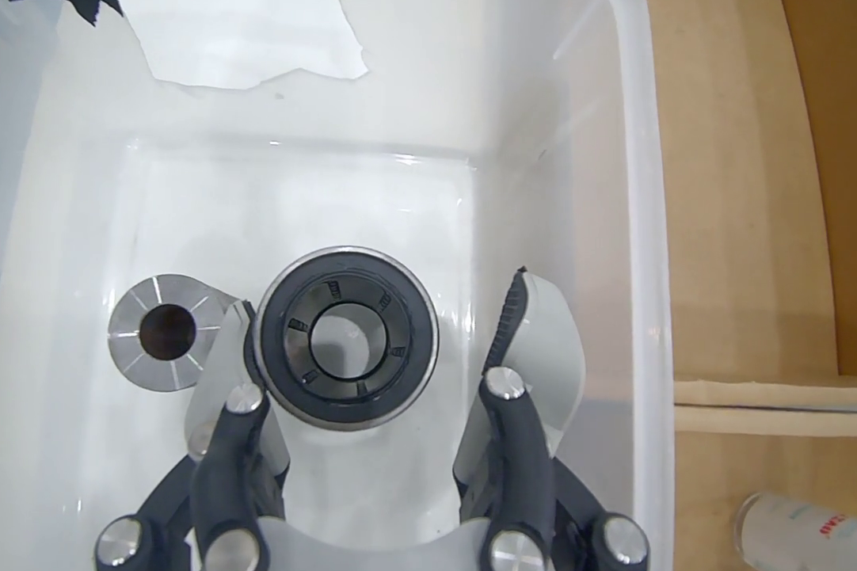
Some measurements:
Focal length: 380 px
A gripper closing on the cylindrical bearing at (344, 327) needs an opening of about 5.0 cm.
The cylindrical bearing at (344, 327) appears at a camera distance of 17.5 cm.
